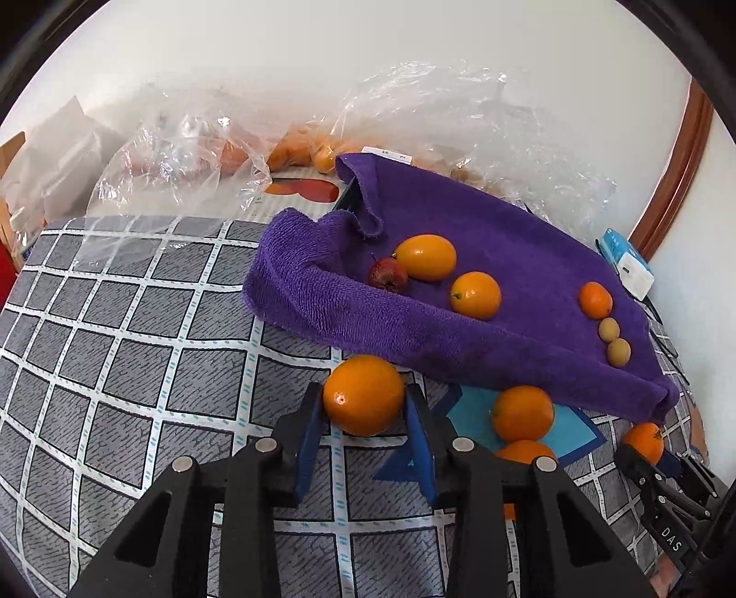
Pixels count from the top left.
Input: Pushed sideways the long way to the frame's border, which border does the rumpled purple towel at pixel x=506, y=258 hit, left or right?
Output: left
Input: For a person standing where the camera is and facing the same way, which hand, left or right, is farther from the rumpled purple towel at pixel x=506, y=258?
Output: left
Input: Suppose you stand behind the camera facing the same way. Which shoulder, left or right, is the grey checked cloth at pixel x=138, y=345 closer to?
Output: left
